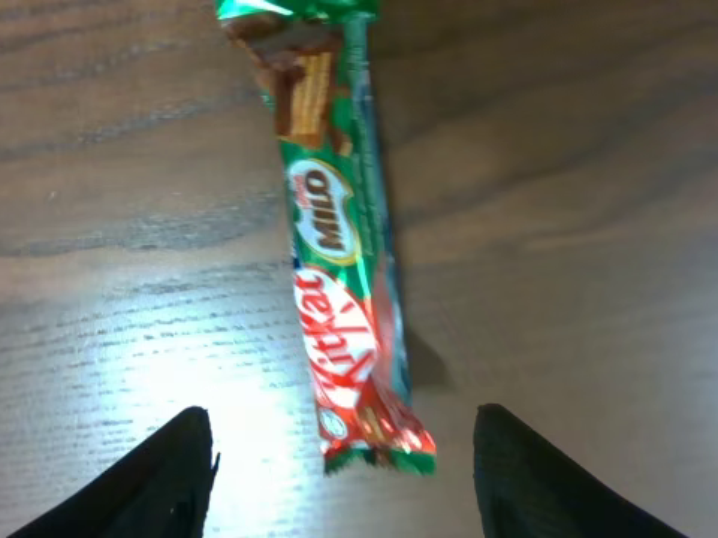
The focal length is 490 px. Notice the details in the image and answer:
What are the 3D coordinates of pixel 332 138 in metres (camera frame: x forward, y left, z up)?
(0.114, 0.006, 0.031)

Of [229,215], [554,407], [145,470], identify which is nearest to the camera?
[145,470]

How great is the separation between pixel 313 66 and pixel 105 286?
0.315ft

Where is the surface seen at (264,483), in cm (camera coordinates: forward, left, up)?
(17.7, 3.5, -7.9)

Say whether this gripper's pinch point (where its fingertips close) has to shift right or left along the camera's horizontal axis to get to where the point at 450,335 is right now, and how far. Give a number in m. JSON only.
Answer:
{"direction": "right", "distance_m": 0.035}

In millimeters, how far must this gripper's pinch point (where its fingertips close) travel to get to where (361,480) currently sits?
94

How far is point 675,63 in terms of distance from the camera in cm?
14.0

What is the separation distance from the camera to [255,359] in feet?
0.529

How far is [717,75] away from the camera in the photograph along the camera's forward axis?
0.142 m

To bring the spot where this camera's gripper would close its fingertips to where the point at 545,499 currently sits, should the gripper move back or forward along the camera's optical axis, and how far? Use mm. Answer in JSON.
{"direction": "back", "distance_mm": 31}

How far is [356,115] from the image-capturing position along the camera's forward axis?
0.383 ft

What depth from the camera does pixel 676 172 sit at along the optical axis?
0.491 ft

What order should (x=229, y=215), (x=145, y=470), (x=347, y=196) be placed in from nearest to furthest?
(x=145, y=470) → (x=347, y=196) → (x=229, y=215)

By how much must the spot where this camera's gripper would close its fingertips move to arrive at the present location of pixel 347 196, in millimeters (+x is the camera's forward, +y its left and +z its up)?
(23, -2, 52)

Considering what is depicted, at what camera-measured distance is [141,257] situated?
148 millimetres

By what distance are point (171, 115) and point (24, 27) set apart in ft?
0.146

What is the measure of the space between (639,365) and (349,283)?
0.366 feet

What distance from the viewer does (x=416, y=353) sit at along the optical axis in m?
0.163

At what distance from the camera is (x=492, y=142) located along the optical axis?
144mm

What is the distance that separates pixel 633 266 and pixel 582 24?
0.075m

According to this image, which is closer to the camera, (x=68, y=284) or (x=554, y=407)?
(x=68, y=284)

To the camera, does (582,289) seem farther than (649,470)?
No

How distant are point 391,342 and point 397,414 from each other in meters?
0.021

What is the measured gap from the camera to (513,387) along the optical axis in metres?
0.170

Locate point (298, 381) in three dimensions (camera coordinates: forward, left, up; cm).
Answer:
(16.5, 2.1, -3.8)

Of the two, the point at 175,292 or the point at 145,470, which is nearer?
the point at 145,470
